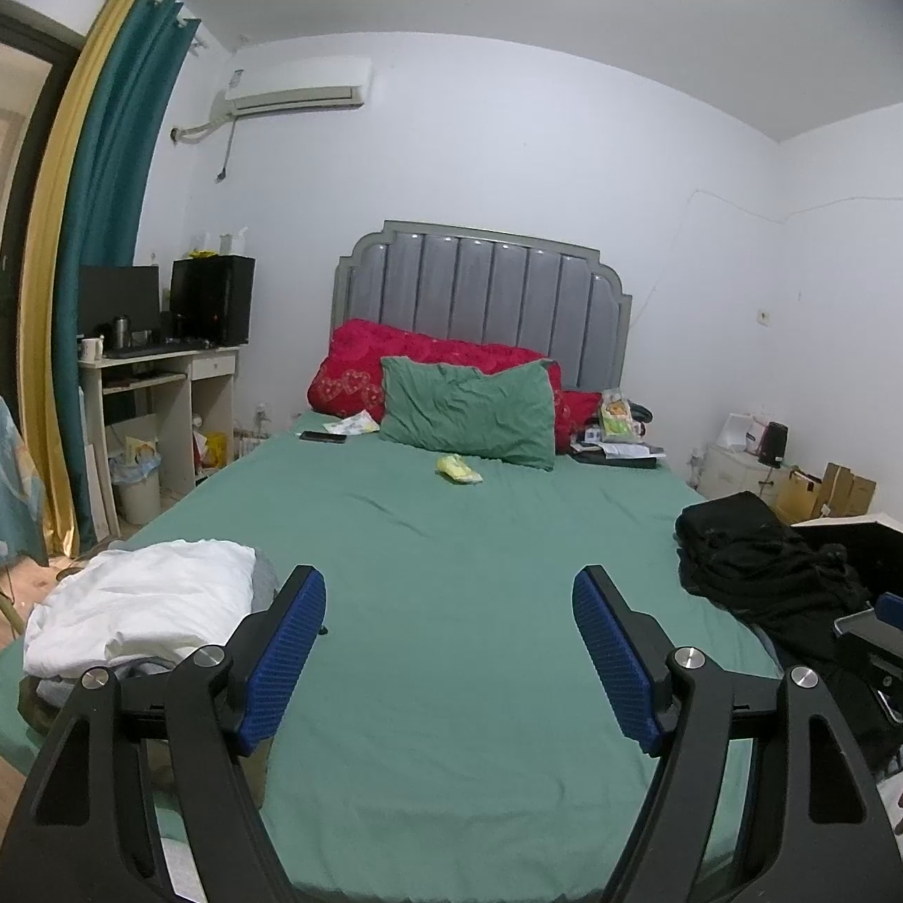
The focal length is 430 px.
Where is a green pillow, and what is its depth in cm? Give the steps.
Location: (444, 407)
Opposite edges: (385, 411), (554, 414)
Span in the image = sqrt((554 - 385)**2 + (414 - 411)**2) = 169 px
Real span ~ 60.4 cm
Distance from the camera = focal length * real span / span in the image = 430 * 60.4 / 169 = 153.7 cm
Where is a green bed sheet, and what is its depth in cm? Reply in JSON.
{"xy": [452, 757], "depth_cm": 38.4}
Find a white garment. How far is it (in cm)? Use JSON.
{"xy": [165, 599], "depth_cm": 30.7}
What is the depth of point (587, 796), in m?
0.332
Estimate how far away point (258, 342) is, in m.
2.022
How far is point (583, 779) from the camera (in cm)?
35.5
